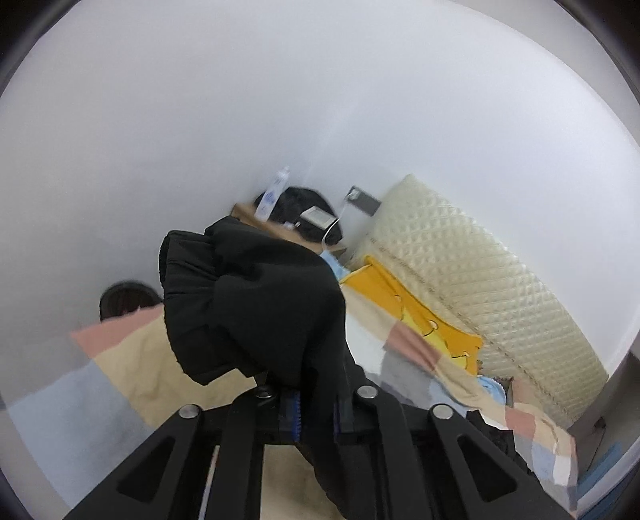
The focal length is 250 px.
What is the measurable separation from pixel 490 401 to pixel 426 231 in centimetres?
72.6

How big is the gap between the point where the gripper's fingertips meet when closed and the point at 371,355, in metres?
0.49

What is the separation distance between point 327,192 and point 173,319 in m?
1.23

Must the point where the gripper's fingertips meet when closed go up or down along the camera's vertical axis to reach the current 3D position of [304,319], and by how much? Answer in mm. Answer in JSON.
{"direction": "up", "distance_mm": 22}

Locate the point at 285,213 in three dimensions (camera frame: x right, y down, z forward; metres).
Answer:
(-0.136, -0.277, 1.003)

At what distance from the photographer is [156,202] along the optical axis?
630mm

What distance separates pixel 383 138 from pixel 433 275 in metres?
0.70

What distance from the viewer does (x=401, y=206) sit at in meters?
0.98

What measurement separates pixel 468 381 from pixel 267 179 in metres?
1.10

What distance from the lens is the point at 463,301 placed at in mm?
907

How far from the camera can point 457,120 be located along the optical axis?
85.4cm

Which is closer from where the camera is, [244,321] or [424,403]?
[244,321]

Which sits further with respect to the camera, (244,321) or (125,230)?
(125,230)

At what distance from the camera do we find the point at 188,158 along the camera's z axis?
627mm

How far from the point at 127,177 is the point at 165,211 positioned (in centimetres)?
20.7

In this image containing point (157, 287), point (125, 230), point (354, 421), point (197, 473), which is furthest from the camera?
point (157, 287)

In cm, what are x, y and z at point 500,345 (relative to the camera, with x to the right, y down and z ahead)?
(81.8, 29.4, 85.0)

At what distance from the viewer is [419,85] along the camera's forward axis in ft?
2.88

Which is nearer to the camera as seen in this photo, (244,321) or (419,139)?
(244,321)

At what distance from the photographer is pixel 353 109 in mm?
1058

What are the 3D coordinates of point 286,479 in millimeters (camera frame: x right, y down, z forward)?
(-40, 253, 234)

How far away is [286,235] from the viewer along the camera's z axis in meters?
0.92

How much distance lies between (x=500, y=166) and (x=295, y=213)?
3.266 feet

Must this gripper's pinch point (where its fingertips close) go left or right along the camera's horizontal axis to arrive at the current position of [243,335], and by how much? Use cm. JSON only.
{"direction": "left", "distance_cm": 2.4}

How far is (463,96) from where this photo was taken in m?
0.80

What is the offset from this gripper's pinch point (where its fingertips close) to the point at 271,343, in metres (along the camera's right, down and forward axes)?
(-0.015, -0.014, -0.054)

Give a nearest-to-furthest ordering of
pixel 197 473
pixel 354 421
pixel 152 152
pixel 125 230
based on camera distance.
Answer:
pixel 197 473 < pixel 354 421 < pixel 152 152 < pixel 125 230
